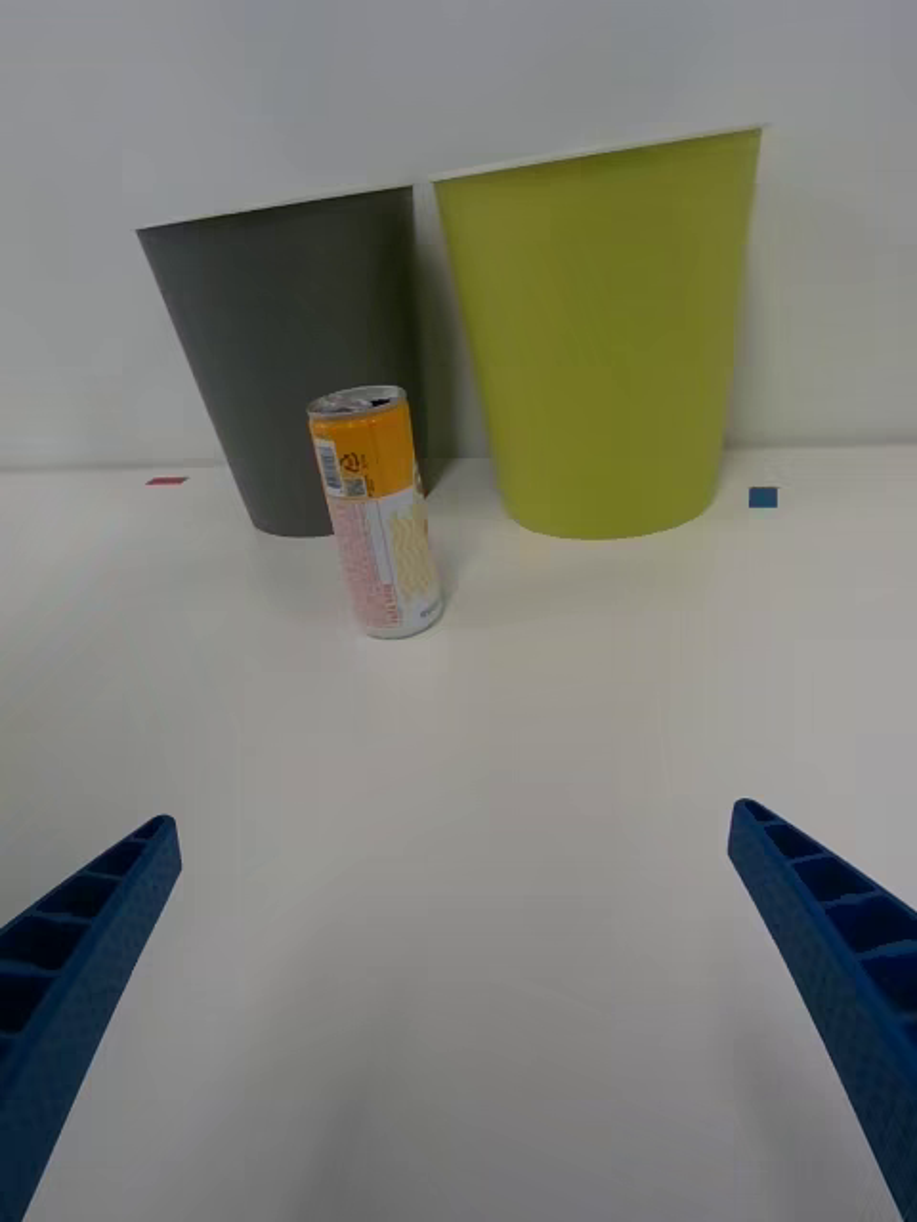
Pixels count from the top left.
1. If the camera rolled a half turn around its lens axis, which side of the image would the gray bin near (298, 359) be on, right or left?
right
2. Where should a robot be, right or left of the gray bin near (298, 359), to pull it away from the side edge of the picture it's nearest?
right
